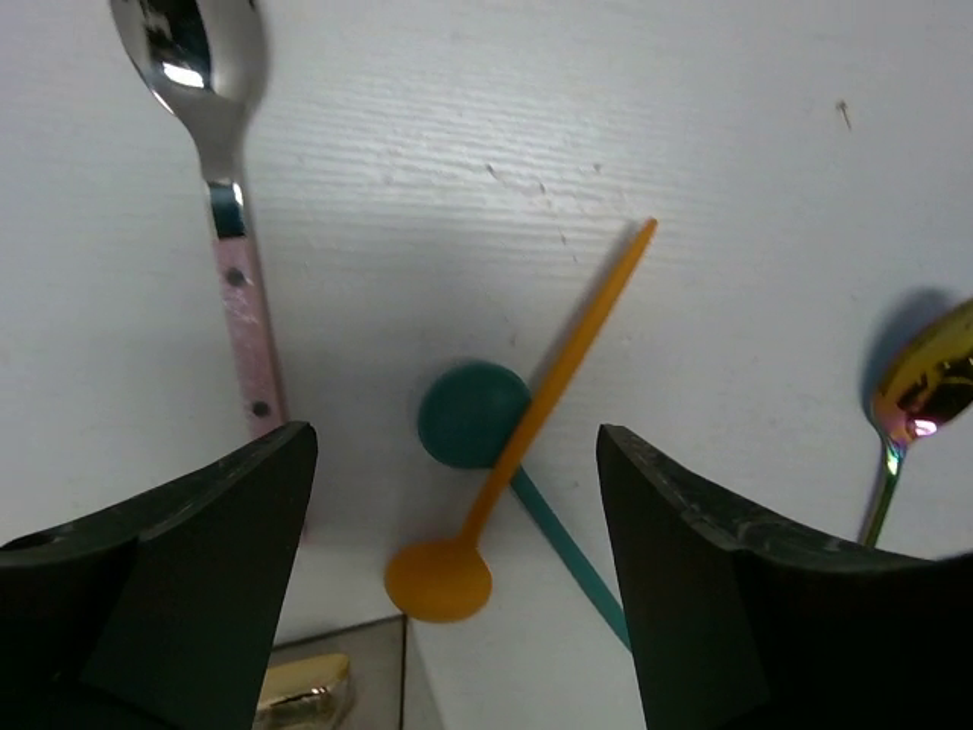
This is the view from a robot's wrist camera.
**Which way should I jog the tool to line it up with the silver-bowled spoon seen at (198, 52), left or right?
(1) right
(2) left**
(2)

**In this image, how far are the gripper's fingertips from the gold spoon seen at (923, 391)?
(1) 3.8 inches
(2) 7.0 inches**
(2)

